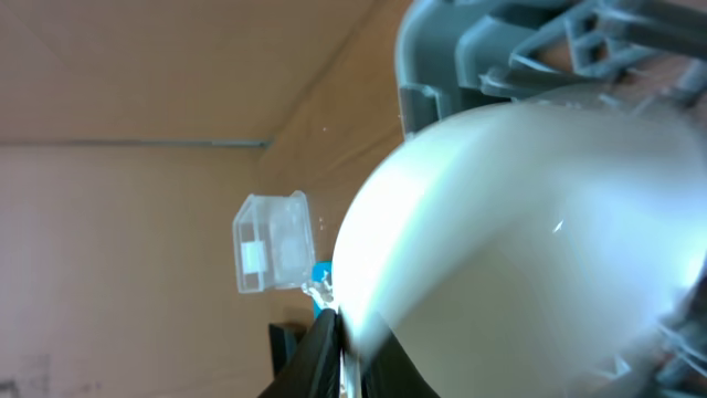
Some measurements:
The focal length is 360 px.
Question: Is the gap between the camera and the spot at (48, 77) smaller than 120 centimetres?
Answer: yes

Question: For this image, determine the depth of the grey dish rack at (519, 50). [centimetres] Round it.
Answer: 23

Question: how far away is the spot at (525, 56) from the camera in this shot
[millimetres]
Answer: 234

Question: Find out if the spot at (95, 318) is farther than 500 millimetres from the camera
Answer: yes

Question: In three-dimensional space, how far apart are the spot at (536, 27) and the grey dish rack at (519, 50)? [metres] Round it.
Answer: 0.02

